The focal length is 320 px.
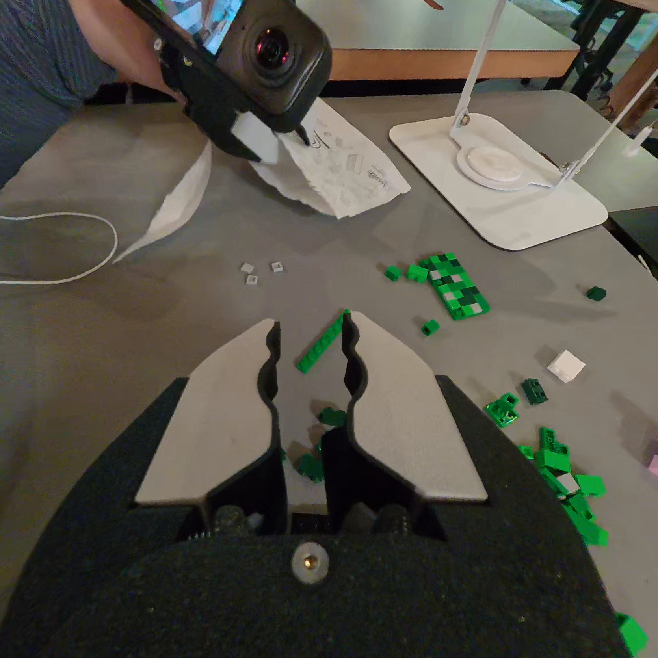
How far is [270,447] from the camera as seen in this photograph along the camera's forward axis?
71 mm

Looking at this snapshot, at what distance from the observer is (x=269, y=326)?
11.8cm

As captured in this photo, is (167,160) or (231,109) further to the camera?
(167,160)

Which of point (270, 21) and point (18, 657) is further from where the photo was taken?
point (270, 21)

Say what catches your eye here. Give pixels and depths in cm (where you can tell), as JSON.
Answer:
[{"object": "green patterned plate", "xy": [453, 285], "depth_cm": 27.5}, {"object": "long thin green plate", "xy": [320, 348], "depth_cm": 22.7}, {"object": "white cable", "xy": [116, 240]}, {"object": "bag", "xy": [339, 178], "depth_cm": 30.7}, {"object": "white brick", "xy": [566, 365], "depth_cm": 24.2}]

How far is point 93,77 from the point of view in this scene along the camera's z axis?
0.674ft

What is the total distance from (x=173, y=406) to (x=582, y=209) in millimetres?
443

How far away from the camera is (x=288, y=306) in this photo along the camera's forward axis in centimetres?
25.0

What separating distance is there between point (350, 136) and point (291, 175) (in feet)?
0.343

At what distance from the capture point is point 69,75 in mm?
197

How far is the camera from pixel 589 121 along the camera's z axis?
0.487 meters

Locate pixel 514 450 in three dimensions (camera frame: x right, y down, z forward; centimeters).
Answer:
(4.2, 2.8, 7.3)

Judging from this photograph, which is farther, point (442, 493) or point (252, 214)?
point (252, 214)

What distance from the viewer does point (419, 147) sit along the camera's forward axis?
39.1 centimetres

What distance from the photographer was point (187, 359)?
0.215 m

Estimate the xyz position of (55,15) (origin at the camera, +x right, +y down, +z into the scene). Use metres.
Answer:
(-0.152, -0.173, 0.178)

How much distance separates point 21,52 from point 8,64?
1.0 centimetres

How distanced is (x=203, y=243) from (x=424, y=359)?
0.207 metres
